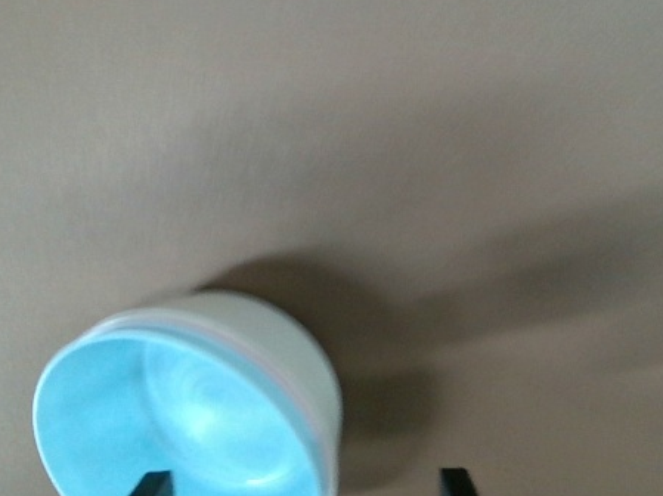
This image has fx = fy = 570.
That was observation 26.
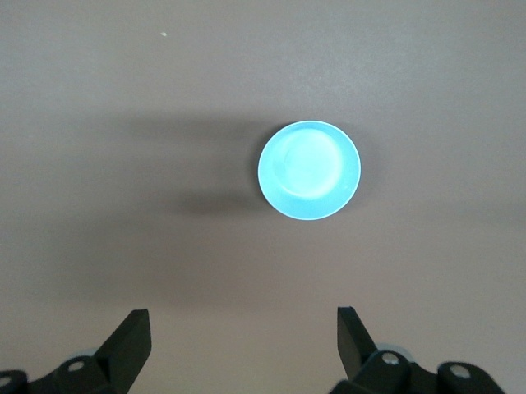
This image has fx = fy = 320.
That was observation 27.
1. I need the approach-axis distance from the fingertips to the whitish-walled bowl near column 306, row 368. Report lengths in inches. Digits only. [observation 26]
1.8
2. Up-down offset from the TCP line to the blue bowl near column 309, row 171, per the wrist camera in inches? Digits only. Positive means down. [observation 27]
-2.6
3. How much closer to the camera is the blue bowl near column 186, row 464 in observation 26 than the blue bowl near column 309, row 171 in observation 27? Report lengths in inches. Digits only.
7.0
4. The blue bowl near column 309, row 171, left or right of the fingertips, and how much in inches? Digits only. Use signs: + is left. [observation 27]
-2.8
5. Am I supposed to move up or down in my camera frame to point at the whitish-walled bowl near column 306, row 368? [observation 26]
up
